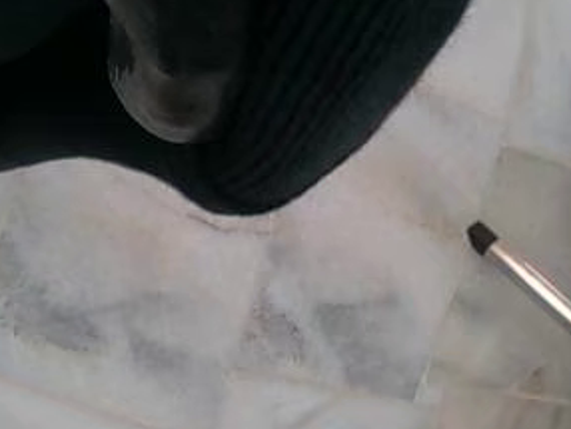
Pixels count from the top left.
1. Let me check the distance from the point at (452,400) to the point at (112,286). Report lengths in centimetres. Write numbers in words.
Forty-seven centimetres.
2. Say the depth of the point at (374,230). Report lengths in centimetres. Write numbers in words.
Ninety-one centimetres.
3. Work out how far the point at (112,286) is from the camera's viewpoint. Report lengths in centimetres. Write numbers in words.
Seventy-six centimetres.
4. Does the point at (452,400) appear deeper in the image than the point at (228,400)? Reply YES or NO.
YES.
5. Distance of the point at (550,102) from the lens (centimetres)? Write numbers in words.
One hundred one centimetres.
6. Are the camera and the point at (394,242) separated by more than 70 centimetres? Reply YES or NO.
YES.
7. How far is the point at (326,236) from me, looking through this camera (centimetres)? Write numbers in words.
Eighty-eight centimetres.
